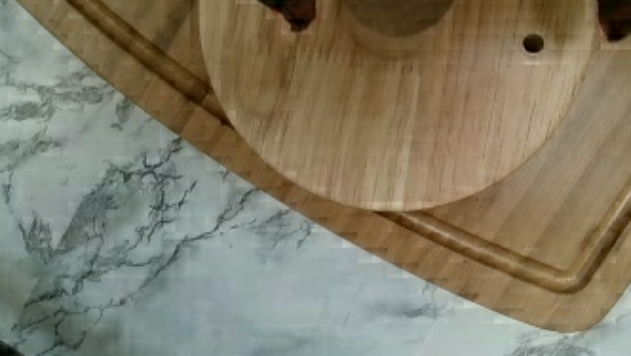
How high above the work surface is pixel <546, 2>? approx. 2.7 inches
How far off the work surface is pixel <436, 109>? approx. 2.5 inches
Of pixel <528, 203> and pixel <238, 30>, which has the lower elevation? pixel <528, 203>
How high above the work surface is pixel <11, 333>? approx. 0.0 inches
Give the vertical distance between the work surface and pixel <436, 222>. approx. 0.7 inches
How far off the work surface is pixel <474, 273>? approx. 0.7 inches
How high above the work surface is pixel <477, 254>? approx. 0.7 inches
